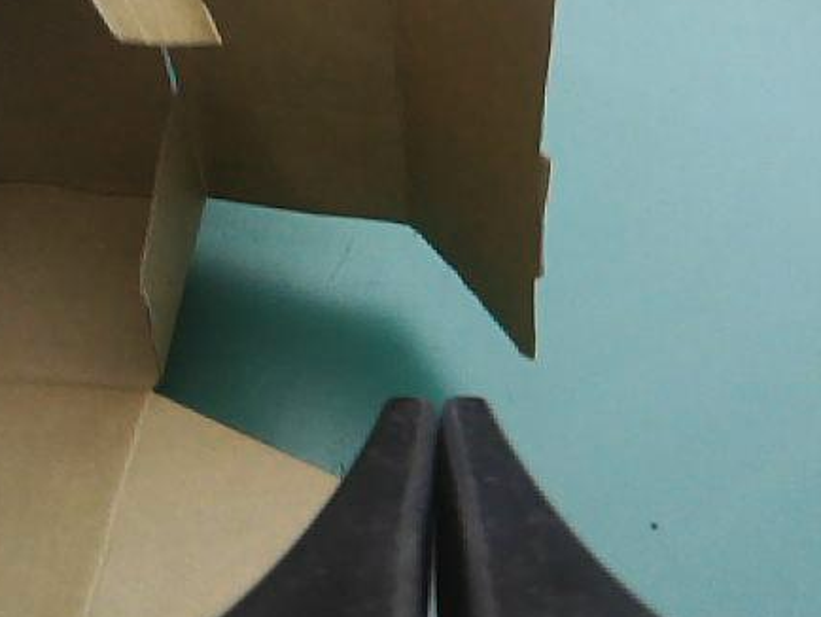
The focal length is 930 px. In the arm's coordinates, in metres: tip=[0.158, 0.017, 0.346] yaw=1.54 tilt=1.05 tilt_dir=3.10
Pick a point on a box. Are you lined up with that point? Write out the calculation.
Box: pixel (31, 103)
Going straight down, the gripper lands: below the image
Error right in the image ≈ -0.167 m
Error up in the image ≈ 0.239 m
Image right, in the arm's axes = (cos(yaw), sin(yaw)) = (cos(1.54), sin(1.54)) = (0.031, 1.000)
Image up, in the arm's axes = (-sin(yaw), cos(yaw)) = (-1.000, 0.031)
Move = error right × image right + error up × image up = -0.167 × (0.031, 1.000) + 0.239 × (-1.000, 0.031) = (-0.244, -0.160) m
New position = tip + move = (0.158, 0.017) + (-0.244, -0.160) = (-0.086, -0.143) m
Length of the move = √((-0.244)² + (-0.160)²) = 0.292 m
Lined up (within 0.02 m)? 0.292 ≥ 0.02, so no
